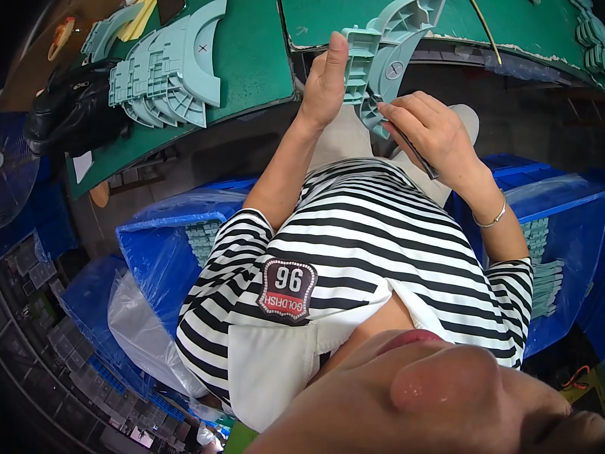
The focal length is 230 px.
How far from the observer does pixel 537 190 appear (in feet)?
1.253

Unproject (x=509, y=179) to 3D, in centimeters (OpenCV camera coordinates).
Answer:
(72.9, -17.8, 56.9)

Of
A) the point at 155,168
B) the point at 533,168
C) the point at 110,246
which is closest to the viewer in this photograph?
the point at 533,168

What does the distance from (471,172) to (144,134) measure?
25.20 inches

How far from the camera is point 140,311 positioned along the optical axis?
1.245m

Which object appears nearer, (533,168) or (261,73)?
(261,73)

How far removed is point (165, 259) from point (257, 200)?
708 millimetres

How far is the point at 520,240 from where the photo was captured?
227mm

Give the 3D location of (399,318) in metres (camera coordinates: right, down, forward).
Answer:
(0.092, 0.088, 0.197)

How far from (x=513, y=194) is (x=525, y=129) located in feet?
2.710

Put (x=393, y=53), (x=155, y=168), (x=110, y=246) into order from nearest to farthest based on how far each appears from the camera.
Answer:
(x=393, y=53), (x=155, y=168), (x=110, y=246)

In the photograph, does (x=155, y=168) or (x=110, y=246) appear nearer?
(x=155, y=168)

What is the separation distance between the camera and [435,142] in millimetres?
188

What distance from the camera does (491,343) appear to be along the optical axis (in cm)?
15.4

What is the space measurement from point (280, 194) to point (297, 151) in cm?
7.6

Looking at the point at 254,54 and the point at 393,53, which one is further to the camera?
the point at 254,54

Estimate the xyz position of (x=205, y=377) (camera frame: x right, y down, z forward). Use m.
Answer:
(-0.085, 0.124, 0.153)

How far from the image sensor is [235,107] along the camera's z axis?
0.377 m

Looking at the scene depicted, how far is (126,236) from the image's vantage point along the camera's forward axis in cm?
66.8

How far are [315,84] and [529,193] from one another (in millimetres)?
617

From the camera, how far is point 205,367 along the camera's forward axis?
0.153m

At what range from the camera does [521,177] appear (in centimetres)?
54.2

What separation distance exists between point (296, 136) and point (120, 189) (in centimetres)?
163.2
